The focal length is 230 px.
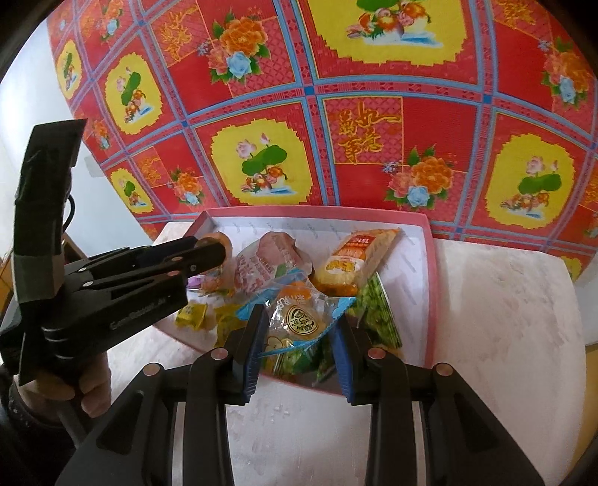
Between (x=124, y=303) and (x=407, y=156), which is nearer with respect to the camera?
(x=124, y=303)

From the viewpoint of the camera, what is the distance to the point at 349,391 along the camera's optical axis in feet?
0.212

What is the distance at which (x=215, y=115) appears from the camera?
7.63 inches

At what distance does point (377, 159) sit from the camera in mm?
188

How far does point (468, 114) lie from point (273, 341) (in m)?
0.210

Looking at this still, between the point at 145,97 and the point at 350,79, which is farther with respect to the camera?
the point at 145,97

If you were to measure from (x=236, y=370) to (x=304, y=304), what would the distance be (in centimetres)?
5.6

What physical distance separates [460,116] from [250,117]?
186 millimetres

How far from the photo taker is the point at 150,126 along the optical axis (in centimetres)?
21.6

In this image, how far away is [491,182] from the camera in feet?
0.500

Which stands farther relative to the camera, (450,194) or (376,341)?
(450,194)

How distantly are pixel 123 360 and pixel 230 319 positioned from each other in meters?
0.172

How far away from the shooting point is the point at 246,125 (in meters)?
0.197

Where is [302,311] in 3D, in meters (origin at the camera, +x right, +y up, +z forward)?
(0.001, -0.031, 0.112)

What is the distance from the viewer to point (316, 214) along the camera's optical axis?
0.251 meters

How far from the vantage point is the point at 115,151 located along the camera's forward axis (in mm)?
261

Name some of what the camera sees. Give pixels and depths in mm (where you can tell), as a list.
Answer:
- blue-edged pastry packet (299, 321): 107 mm
- pale table (505, 307)

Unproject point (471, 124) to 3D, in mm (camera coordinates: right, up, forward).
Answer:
(138, 102, 126)
